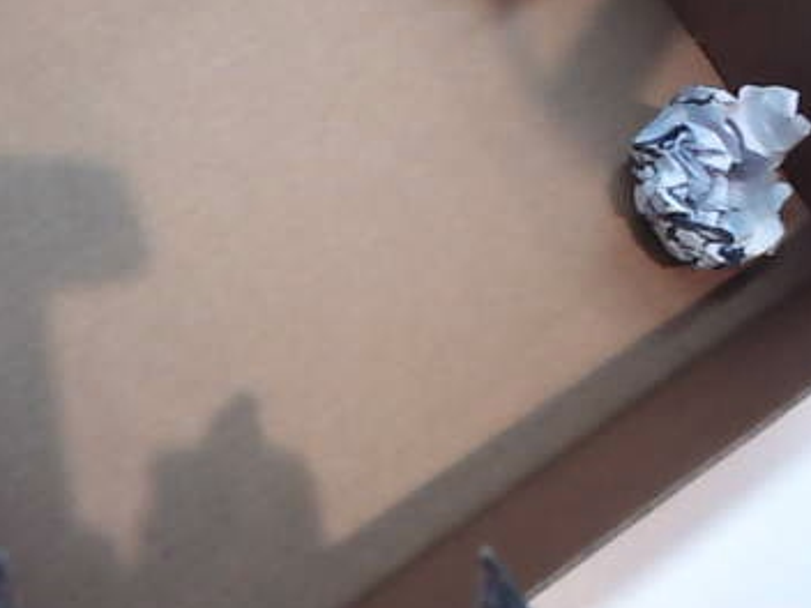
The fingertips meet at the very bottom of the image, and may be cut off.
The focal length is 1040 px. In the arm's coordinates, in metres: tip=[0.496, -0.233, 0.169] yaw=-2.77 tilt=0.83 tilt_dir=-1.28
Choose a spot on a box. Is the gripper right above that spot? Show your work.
Box: pixel (130, 213)
Spot straight below the gripper: (233, 559)
Gap right in the image ≈ -0.026 m
Gap up in the image ≈ 0.069 m
Image right, in the arm's axes = (cos(yaw), sin(yaw)) = (cos(-2.77), sin(-2.77)) = (-0.932, -0.363)
Image up, in the arm's axes = (-sin(yaw), cos(yaw)) = (0.363, -0.932)
Move = gap right · image right + gap up · image up = -0.026 · (-0.932, -0.363) + 0.069 · (0.363, -0.932) = (0.049, -0.055) m
New position = tip + move = (0.496, -0.233) + (0.049, -0.055) = (0.545, -0.288) m
Length of the move = √(0.049² + (-0.055)²) = 0.074 m
Lined up (within 0.02 m)? 0.074 ≥ 0.02, so no
